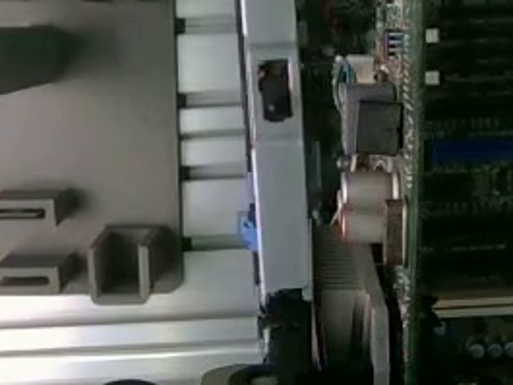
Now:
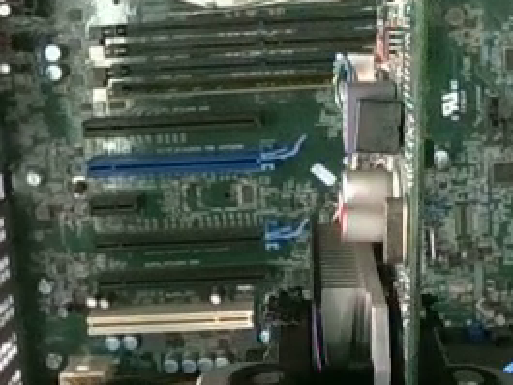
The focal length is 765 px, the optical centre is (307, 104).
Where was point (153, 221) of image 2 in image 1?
[463, 205]
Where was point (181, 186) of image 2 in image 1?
[491, 170]
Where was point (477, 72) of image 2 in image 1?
out of view
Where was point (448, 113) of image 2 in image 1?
out of view
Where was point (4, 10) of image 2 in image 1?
out of view
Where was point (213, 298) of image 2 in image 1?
out of view
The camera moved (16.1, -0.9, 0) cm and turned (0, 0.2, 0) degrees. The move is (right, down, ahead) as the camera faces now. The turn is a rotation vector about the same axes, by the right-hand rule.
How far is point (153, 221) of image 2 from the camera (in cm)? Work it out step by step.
In image 1: (463, 205)
Lens distortion: small
Corrected for the turn = (463, 205) rotated by (0, -0.2, 0) degrees = (460, 205)
Shift in x = 460 - 153 = 307 px
Pixels from centre = 460 - 307 = 153 px
Depth = (focal length · move right - pixels from centre · move ahead) / shift = (765 · 16.1 - 153 · 0) / 307 = (12316.5 - 0) / 307 = 12316.5 / 307 = 40.1 cm
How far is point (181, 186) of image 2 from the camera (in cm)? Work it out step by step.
In image 1: (491, 170)
Lens distortion: small
Corrected for the turn = (491, 170) rotated by (0, -0.2, 0) degrees = (488, 170)
Shift in x = 488 - 181 = 307 px
Pixels from centre = 488 - 307 = 181 px
Depth = (focal length · move right - pixels from centre · move ahead) / shift = (765 · 16.1 - 181 · 0) / 307 = (12316.5 - 0) / 307 = 12316.5 / 307 = 40.1 cm
